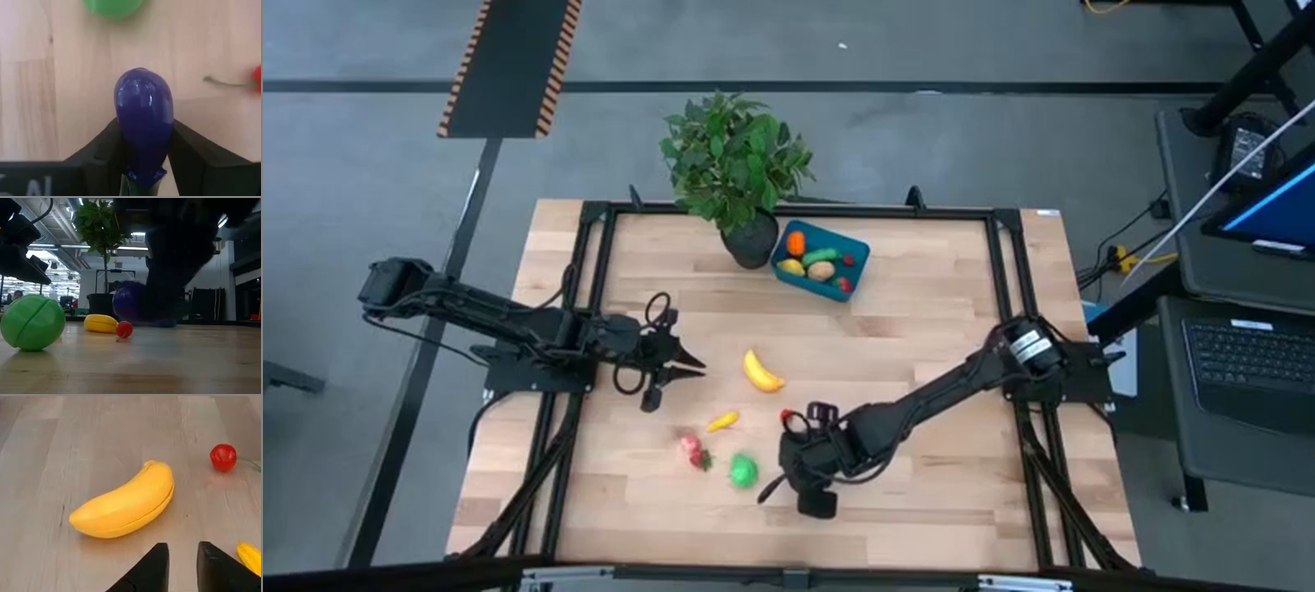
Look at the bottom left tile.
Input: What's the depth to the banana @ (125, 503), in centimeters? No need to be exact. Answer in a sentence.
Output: The banana @ (125, 503) has a depth from the camera of 20 cm.
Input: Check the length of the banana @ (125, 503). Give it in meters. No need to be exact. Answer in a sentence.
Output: The object referred to as the banana @ (125, 503) is roughly 0.08 m long.
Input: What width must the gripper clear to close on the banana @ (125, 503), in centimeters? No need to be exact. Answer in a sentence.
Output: The real-world width of the banana @ (125, 503) is close to 3 cm.
